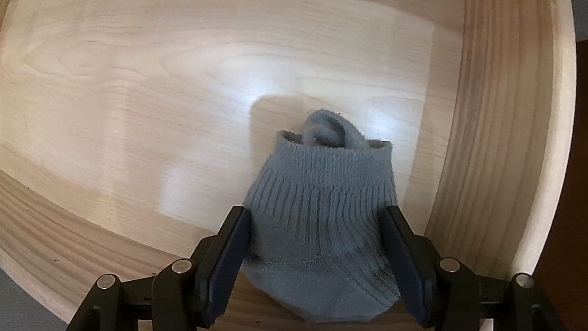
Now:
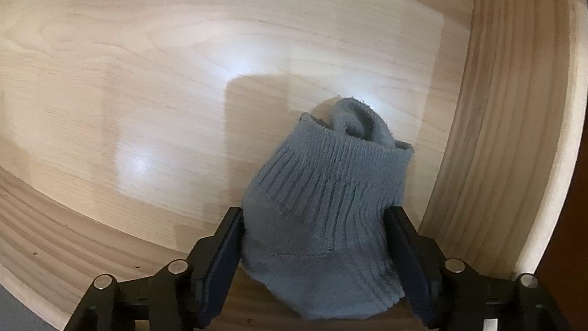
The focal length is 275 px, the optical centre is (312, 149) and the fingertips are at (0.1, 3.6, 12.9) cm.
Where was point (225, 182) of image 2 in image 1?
[235, 195]
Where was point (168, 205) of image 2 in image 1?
[180, 215]
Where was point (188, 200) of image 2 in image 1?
[201, 211]
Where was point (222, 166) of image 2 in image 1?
[232, 180]
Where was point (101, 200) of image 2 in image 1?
[122, 215]
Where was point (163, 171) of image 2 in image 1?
[178, 185]
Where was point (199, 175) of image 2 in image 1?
[211, 188]
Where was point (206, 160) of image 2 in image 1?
[217, 174]
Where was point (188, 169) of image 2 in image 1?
[201, 183]
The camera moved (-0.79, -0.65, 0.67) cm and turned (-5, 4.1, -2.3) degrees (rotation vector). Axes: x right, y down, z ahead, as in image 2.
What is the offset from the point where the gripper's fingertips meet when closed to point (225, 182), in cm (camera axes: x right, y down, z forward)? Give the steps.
Match in image 1: (235, 195)
Lens distortion: small
Corrected for the turn = (235, 195) rotated by (5, -4.1, 2.3) degrees = (213, 168)
Disparity in y = 168 − 182 = -14 px
Pixels from centre = 168 − 149 = 19 px
Depth = (focal length × move down − pixels from centre × move ahead) ÷ disparity = (275 × (-0.65) − 19 × 0.67) ÷ (-14) = (-178.75 − 12.73) ÷ (-14) = -191.48 ÷ (-14) = 13.7 cm
Right of the camera ≈ -4.5 cm
Down from the camera ≈ 1.7 cm
Offset = (right, down, depth) − fingertips = (-4.5, 1.7, 13.7) − (0.1, 3.6, 12.9) = (-4.6, -1.9, 0.8) cm
Would the fingertips close on that exact spot? maybe
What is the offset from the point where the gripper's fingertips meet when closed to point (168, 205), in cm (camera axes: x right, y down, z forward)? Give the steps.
Match in image 1: (180, 215)
Lens distortion: too large to triangulate
Estimated depth ≈ 14.2 cm
Right of the camera ≈ -8.4 cm
Down from the camera ≈ 3.2 cm
Offset = (right, down, depth) − fingertips = (-8.4, 3.2, 14.2) − (0.1, 3.6, 12.9) = (-8.5, -0.4, 1.3) cm
Would the fingertips close on that exact spot? no
